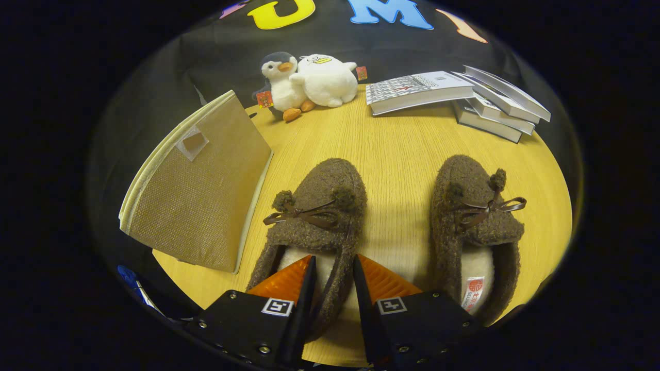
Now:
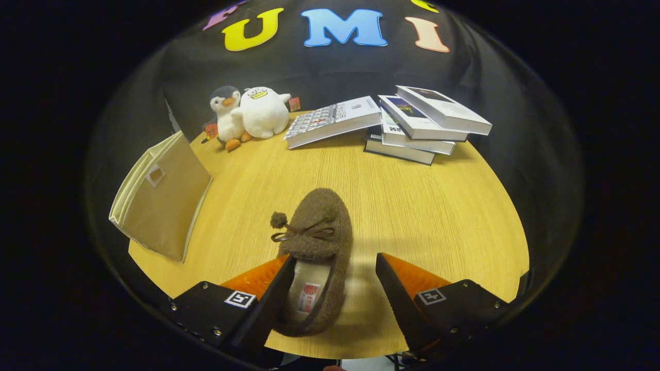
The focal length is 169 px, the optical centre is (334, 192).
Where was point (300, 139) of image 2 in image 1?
[388, 104]
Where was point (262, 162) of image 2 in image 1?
[343, 130]
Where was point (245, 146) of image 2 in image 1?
[307, 115]
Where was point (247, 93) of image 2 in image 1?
[306, 59]
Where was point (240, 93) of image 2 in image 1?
[296, 59]
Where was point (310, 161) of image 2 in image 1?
[408, 129]
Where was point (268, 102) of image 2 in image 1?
[335, 68]
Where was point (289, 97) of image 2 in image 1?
[354, 65]
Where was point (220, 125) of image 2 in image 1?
[276, 92]
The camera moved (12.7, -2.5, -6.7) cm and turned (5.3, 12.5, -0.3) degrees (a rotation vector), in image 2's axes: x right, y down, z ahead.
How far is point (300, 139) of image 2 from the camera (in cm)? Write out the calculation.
Same point in image 1: (388, 104)
Lens distortion: too large to triangulate
Depth by eye ≈ 39.0 cm
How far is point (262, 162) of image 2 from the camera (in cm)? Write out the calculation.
Same point in image 1: (343, 130)
Lens distortion: too large to triangulate
Depth by eye ≈ 39.1 cm
